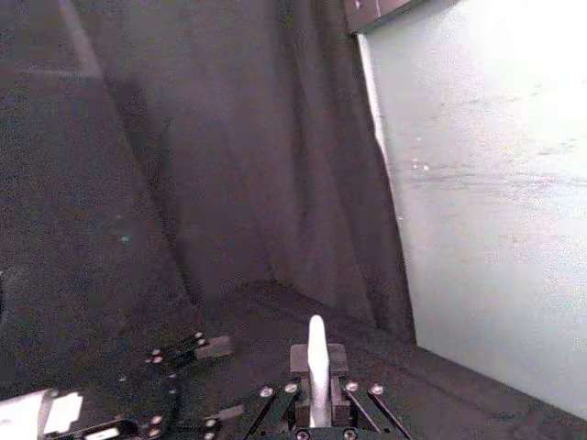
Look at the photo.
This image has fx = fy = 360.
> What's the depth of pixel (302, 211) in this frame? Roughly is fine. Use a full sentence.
In camera coordinates, pixel (302, 211) has a depth of 30 inches.
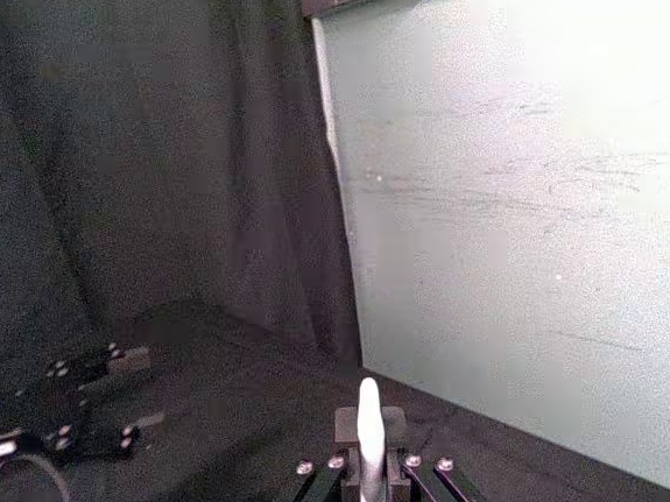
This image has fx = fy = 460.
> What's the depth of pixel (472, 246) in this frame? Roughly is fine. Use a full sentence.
In camera coordinates, pixel (472, 246) has a depth of 29 inches.
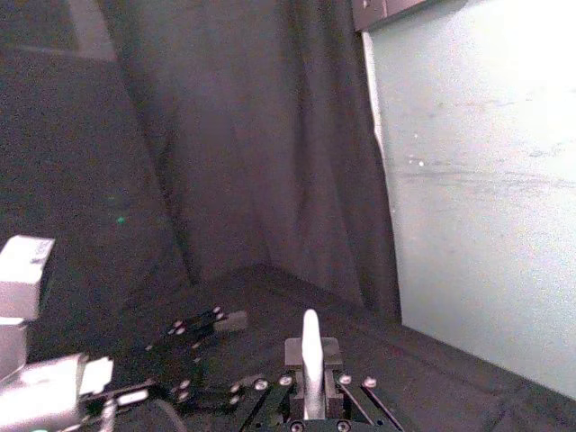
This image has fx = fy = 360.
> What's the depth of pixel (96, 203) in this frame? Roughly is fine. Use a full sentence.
In camera coordinates, pixel (96, 203) has a depth of 25 inches.
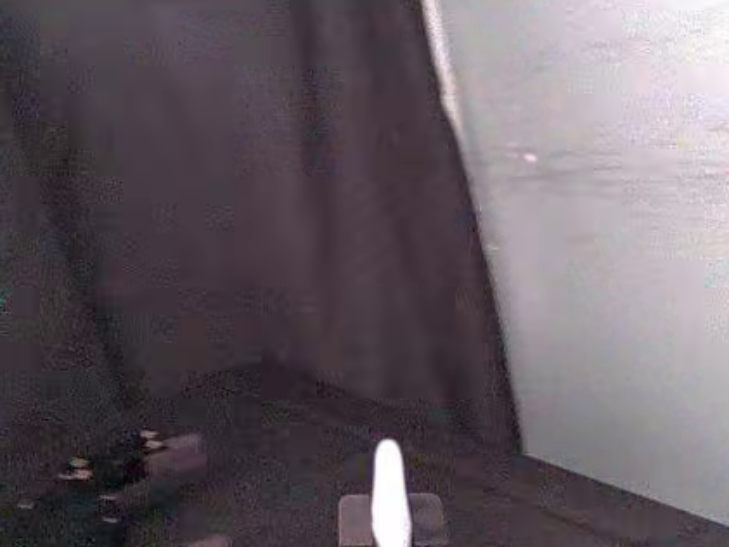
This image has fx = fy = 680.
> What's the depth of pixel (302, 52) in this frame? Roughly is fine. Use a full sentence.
In camera coordinates, pixel (302, 52) has a depth of 31 inches.
